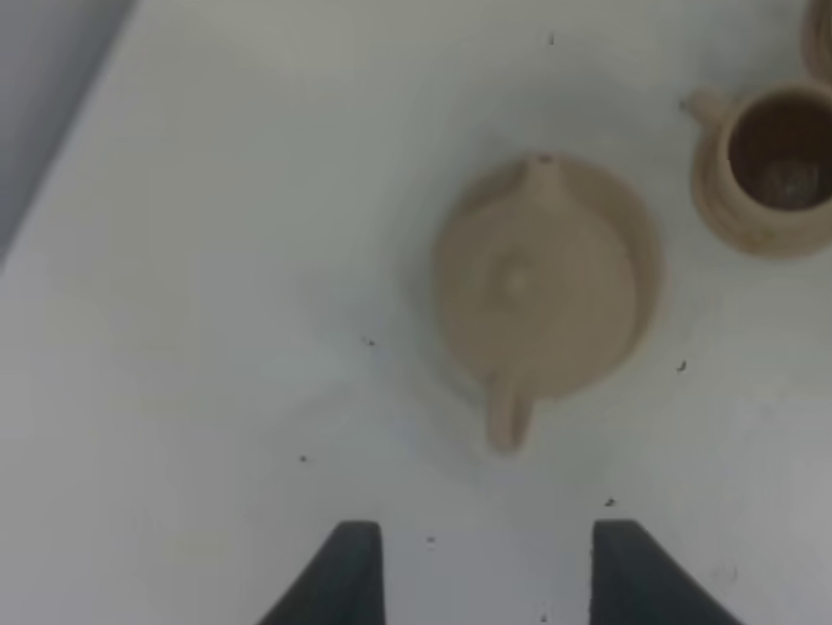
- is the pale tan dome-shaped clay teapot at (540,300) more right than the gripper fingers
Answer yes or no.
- yes
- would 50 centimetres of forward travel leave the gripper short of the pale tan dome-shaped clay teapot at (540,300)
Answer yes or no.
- no
